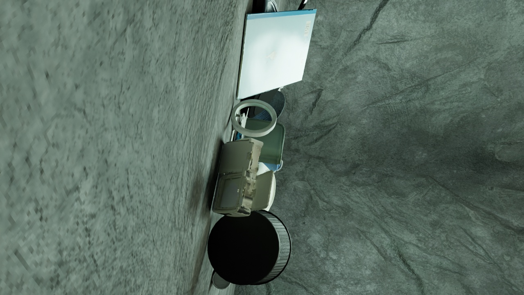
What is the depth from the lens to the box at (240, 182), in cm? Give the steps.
Opposite edges: (249, 138), (234, 217)
Physical size across the line of sight: about 14.2 cm
Size in pixels = sqrt((249 - 234)^2 + (217 - 138)^2) = 80 px
Focal length: about 380 px
Distance from the camera = focal length * physical size / size in pixels = 380 * 14.2 / 80 = 67.5 cm
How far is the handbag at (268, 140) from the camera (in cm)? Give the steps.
Opposite edges: (264, 120), (264, 163)
Physical size across the line of sight: about 11.0 cm
Size in pixels = 163 - 120 = 43 px
Distance from the camera = focal length * physical size / size in pixels = 380 * 11.0 / 43 = 97.2 cm
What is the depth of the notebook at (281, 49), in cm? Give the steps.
Opposite edges: (275, 12), (275, 88)
Physical size across the line of sight: about 17.3 cm
Size in pixels = 88 - 12 = 76 px
Distance from the camera = focal length * physical size / size in pixels = 380 * 17.3 / 76 = 86.5 cm
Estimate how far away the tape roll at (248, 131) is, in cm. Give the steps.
Opposite edges: (230, 118), (276, 118)
Physical size across the line of sight: about 9.4 cm
Size in pixels = 276 - 230 = 46 px
Distance from the camera = focal length * physical size / size in pixels = 380 * 9.4 / 46 = 77.7 cm
